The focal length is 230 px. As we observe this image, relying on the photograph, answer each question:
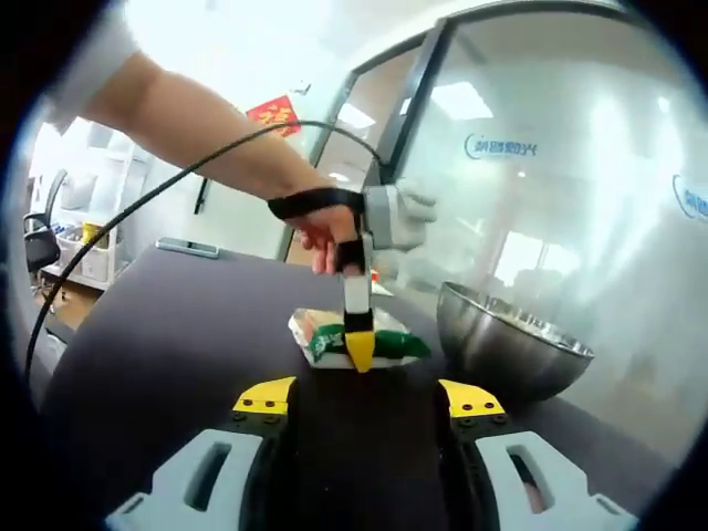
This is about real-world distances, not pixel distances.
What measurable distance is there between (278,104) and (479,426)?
195.7 cm

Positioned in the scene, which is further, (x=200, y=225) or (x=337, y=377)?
(x=200, y=225)

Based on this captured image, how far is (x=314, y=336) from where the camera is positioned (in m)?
0.234

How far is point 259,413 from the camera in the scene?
69mm

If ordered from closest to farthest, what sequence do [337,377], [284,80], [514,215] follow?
[337,377] → [514,215] → [284,80]

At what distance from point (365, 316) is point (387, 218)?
3.72 inches

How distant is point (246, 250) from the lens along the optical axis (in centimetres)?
159.9

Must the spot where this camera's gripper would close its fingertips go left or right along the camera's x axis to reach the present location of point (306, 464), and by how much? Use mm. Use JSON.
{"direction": "left", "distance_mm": 51}

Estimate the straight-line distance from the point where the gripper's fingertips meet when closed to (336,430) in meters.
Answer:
0.089

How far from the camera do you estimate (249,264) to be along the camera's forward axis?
50.9 cm

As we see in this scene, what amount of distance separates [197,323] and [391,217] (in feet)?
0.811

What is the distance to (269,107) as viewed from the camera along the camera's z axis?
132.5 cm

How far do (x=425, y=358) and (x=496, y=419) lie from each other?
0.993ft

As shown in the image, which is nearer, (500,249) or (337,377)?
(337,377)

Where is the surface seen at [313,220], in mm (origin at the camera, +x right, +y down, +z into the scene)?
(-49, -48, 216)

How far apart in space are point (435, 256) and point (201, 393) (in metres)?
0.649

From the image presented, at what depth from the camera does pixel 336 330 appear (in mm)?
235

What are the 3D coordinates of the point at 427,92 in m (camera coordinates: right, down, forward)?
(0.272, -0.777, 0.771)

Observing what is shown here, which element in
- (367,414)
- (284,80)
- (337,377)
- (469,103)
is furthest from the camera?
(284,80)

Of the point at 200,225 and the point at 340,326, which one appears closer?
the point at 340,326

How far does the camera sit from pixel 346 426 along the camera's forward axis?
168 mm

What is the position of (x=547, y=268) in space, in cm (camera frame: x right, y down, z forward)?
(40.2, -0.6, 40.2)

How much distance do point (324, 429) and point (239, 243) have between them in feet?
5.591

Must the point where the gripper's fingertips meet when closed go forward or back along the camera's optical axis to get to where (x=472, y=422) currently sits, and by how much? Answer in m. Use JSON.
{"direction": "back", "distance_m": 0.063}

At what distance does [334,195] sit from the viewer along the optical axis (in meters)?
0.202

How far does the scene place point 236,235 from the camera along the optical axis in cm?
153.1

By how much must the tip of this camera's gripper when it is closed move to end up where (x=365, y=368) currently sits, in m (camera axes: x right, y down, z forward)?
(-0.011, 0.049, 0.106)
